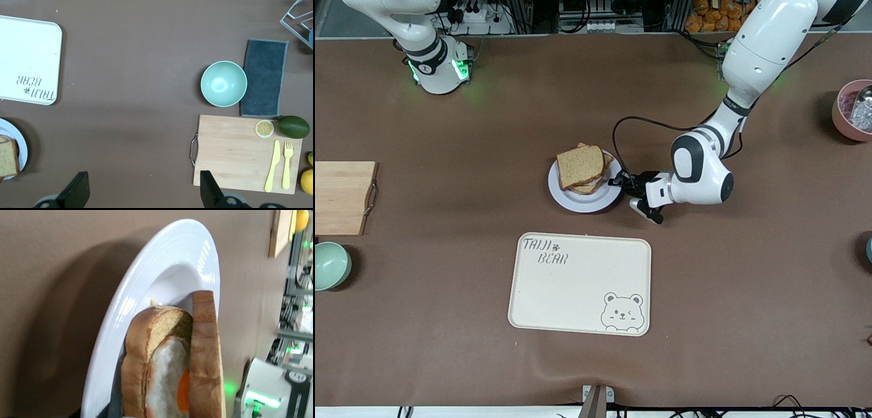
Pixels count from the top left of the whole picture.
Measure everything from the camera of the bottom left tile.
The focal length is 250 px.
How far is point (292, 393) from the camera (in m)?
0.62
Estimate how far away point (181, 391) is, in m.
0.19
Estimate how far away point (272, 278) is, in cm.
83.2
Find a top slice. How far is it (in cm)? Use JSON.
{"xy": [208, 370], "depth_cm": 16.9}
